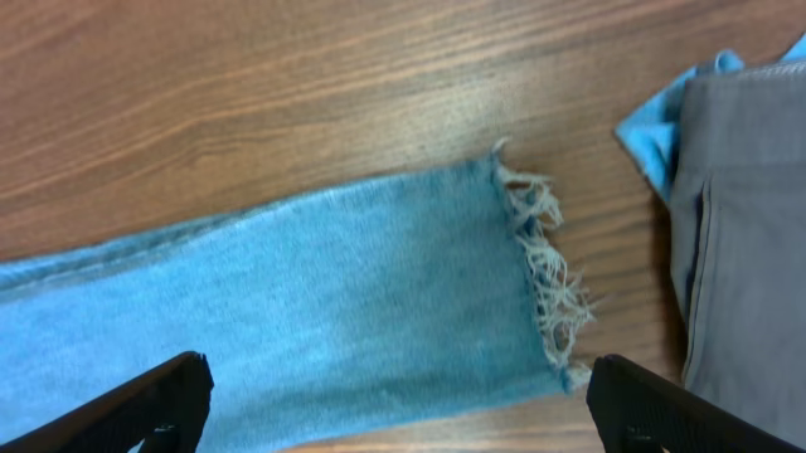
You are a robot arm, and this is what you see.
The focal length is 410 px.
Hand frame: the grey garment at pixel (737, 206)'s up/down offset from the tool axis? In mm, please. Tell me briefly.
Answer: About 10 mm up.
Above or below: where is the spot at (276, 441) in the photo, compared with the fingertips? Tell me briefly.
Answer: The spot at (276, 441) appears below the fingertips in the photo.
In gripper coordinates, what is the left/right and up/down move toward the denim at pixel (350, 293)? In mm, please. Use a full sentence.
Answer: It's 30 mm to the left and 67 mm down in the gripper's frame.
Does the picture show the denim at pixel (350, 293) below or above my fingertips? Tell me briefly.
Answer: In the picture, the denim at pixel (350, 293) is above the fingertips.
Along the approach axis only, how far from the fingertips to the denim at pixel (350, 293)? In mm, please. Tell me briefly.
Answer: Roughly 132 mm ahead of the tips.
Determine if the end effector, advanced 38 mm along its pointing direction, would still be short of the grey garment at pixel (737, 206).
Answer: yes
